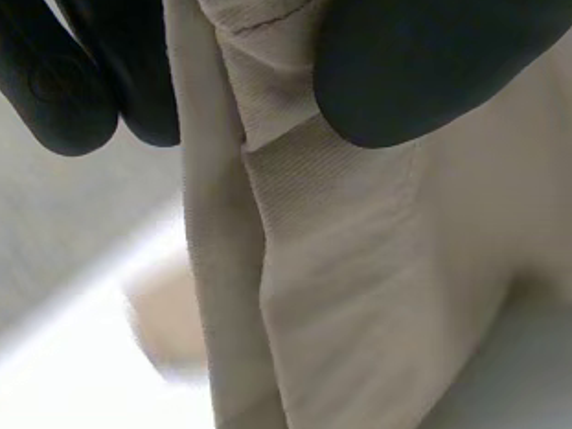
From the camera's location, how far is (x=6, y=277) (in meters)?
0.614

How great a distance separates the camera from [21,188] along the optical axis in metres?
0.605

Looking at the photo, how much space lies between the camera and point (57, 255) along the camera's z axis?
0.630 metres

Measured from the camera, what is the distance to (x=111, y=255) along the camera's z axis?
652 mm

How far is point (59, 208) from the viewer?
2.045ft
